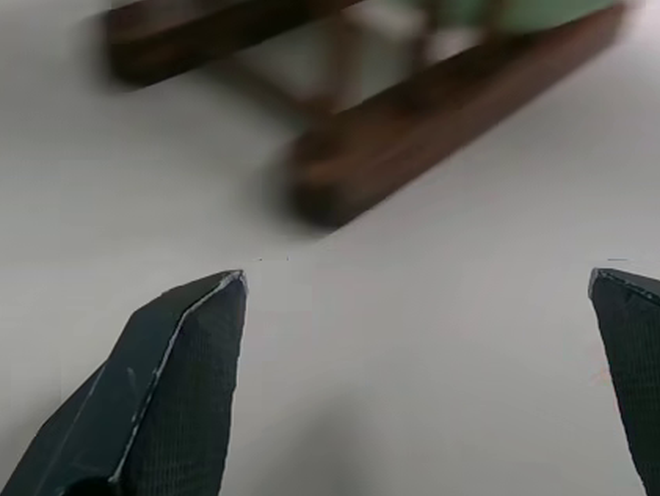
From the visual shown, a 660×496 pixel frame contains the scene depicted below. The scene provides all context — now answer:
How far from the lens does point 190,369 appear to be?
0.252 ft

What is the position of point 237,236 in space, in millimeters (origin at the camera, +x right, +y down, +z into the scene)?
(-25, -3, 173)

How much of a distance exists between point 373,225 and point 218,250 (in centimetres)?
4.6

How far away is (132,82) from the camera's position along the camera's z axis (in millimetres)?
214

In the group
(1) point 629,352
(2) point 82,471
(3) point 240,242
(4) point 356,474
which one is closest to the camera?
(2) point 82,471

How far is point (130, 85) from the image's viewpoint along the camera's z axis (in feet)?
0.703

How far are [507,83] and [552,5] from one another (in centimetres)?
3.0

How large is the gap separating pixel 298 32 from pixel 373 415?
17.6 cm

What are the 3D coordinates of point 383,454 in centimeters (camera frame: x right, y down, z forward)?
(1.1, 4.3, 12.9)

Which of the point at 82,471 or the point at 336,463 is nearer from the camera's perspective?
the point at 82,471

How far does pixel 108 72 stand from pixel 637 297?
0.608 feet

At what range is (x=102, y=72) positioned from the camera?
0.215 m

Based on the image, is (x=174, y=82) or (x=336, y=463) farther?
(x=174, y=82)

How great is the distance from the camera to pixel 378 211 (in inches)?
7.38

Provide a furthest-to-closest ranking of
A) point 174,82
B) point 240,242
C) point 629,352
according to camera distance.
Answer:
point 174,82 > point 240,242 > point 629,352

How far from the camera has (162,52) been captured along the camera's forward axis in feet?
0.709

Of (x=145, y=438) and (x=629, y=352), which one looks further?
(x=629, y=352)

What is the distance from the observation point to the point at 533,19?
0.210 metres

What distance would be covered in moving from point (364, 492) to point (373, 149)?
9.5 centimetres

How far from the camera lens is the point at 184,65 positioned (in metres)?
0.225

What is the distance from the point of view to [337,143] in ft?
0.565

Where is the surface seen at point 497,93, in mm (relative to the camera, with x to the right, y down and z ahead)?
(60, -55, 216)
